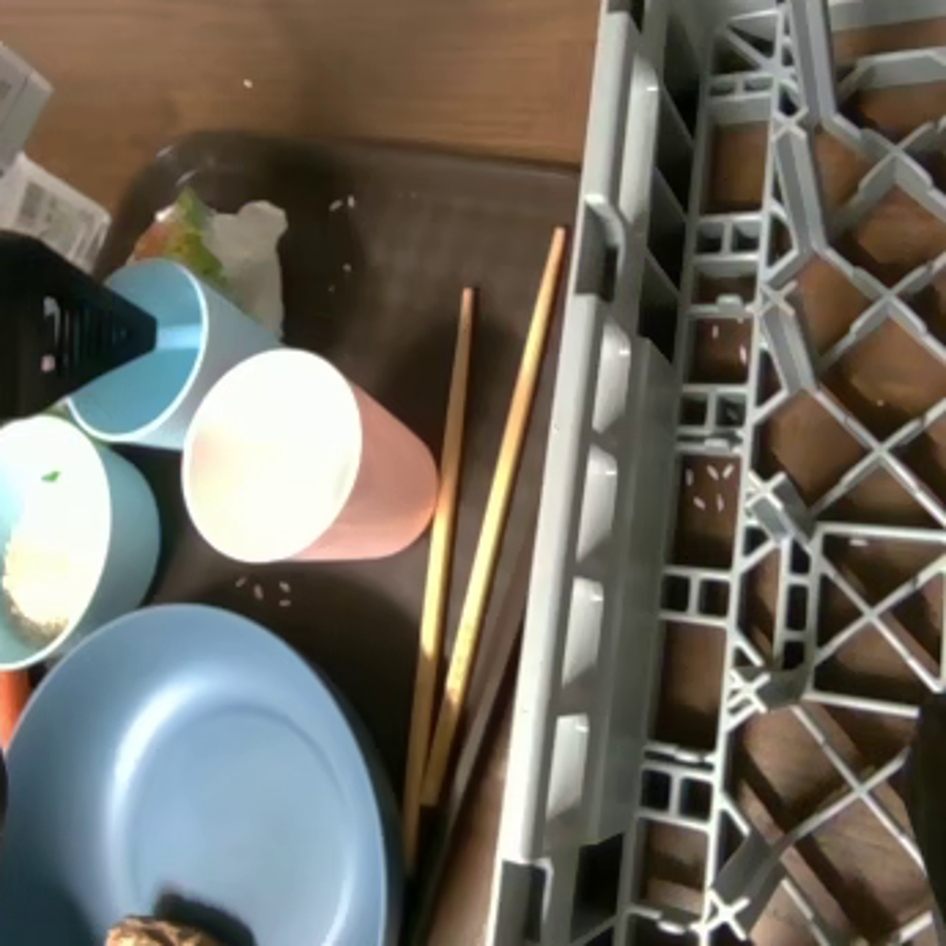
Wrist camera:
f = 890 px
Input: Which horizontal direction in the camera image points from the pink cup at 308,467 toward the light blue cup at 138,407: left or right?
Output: Left.
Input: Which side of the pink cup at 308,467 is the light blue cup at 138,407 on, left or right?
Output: Left.
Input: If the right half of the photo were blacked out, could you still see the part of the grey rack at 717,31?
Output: No.
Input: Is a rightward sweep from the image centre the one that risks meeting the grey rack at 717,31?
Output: Yes.
